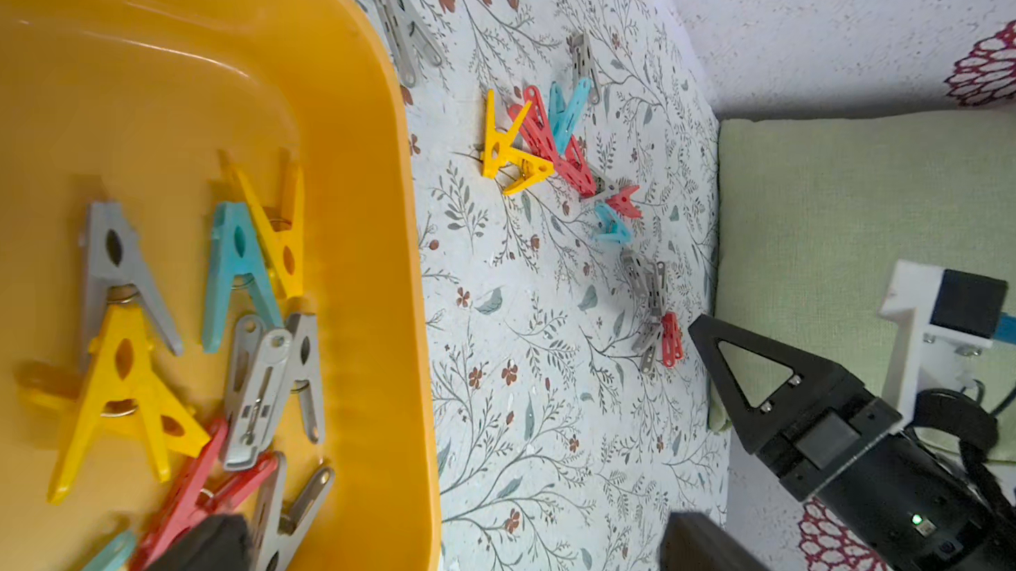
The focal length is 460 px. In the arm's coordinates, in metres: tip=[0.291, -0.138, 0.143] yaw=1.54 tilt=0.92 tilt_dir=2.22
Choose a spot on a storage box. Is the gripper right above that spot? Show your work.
Storage box: at (51, 80)
Where the gripper would land: (239, 427)
Offset right in the picture: about -0.058 m
Offset up in the picture: about 0.111 m
Picture right, in the arm's axes = (cos(yaw), sin(yaw)) = (cos(1.54), sin(1.54)) = (0.031, 1.000)
Picture up, in the arm's axes = (-sin(yaw), cos(yaw)) = (-1.000, 0.031)
Move = offset right * picture right + offset up * picture up = -0.058 * (0.031, 1.000) + 0.111 * (-1.000, 0.031) = (-0.113, -0.055) m
Goal = tip + move = (0.291, -0.138) + (-0.113, -0.055) = (0.178, -0.193) m
Distance to move = sqrt((-0.113)^2 + (-0.055)^2) = 0.126 m
Lined up (within 0.02 m)? 0.126 >= 0.02, so no
